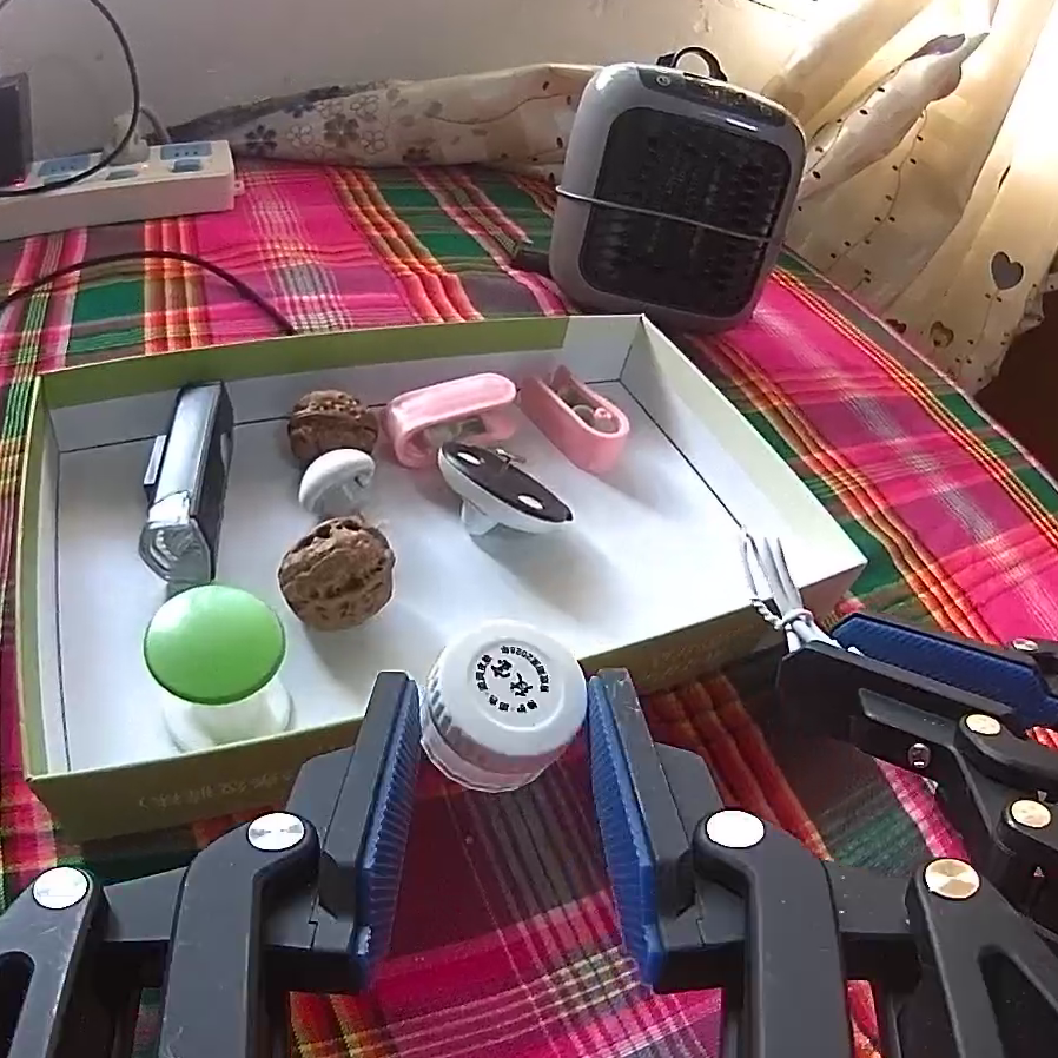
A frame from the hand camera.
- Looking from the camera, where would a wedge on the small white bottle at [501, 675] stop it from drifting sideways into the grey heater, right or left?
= right
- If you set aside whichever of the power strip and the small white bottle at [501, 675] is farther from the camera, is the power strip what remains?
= no
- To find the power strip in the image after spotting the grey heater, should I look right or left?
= left
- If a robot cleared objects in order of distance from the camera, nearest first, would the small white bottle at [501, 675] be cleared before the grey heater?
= yes
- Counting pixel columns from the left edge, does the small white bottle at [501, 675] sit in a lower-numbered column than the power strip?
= no
